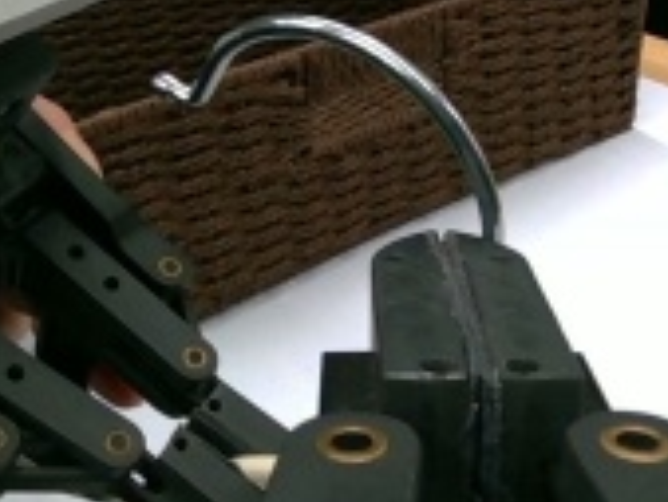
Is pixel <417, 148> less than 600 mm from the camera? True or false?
True
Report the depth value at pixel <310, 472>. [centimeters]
Approx. 6.8 cm
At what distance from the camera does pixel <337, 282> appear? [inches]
Approx. 17.4 in
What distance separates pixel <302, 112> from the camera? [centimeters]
Approx. 40.4 cm
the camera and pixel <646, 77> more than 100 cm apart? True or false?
False
